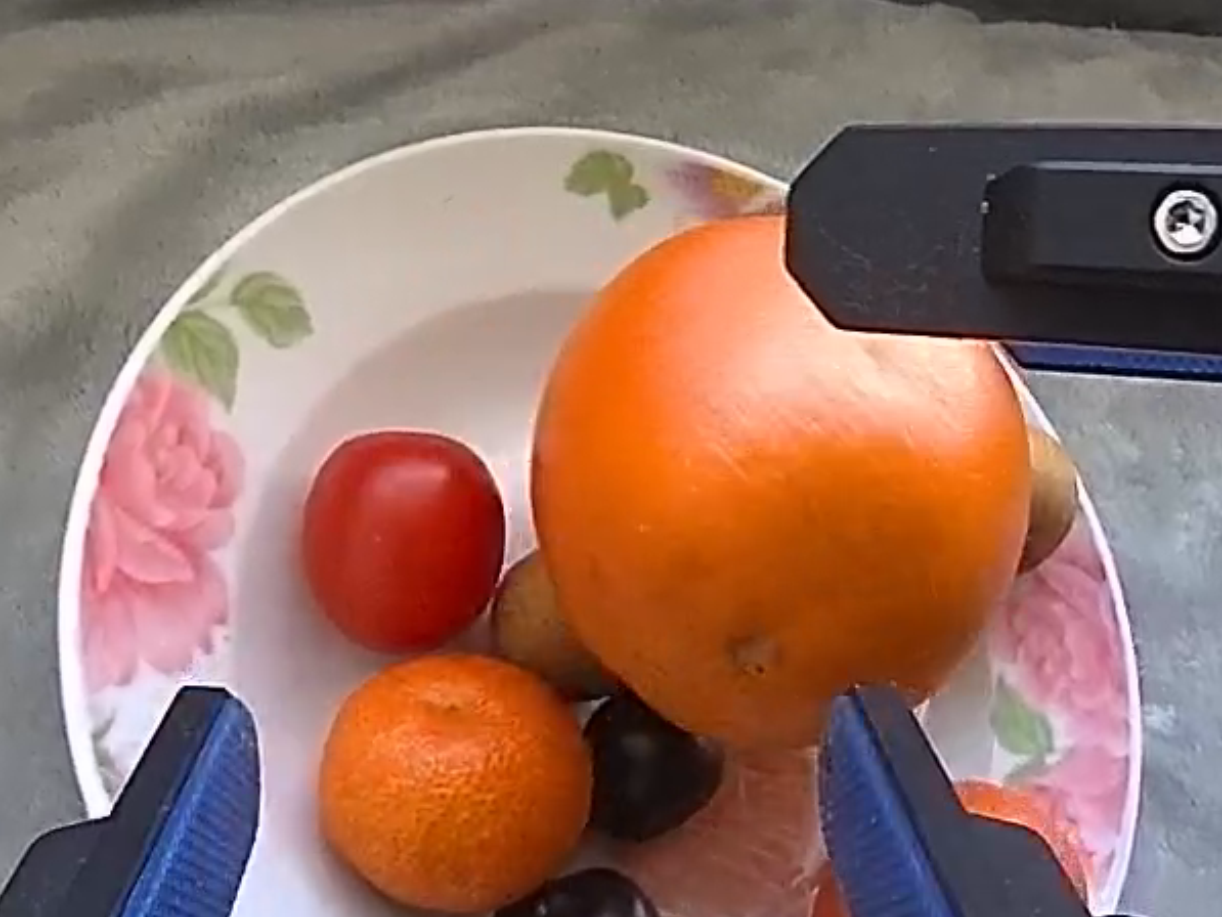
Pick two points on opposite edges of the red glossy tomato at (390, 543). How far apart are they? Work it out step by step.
Real size ~ 3.0 cm
Opposite edges: (299, 543), (504, 543)
Size in the image = 504 - 299 = 205 px
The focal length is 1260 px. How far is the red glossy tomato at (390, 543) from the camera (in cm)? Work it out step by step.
Depth = focal length * real size / size in the image = 1260 * 3.0 / 205 = 18.4 cm
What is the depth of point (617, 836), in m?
0.180
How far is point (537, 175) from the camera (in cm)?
21.4
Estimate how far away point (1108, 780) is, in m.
0.195
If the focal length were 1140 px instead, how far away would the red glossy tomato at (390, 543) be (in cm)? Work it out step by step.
Depth = focal length * real size / size in the image = 1140 * 3.0 / 205 = 16.7 cm
